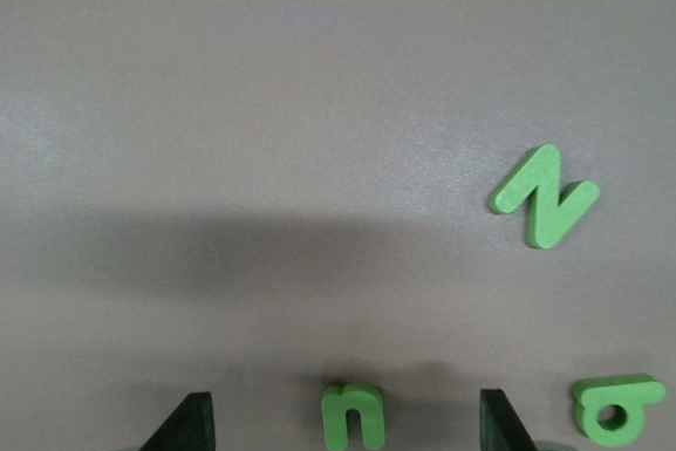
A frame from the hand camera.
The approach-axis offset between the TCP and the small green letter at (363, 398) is 0.3 in.
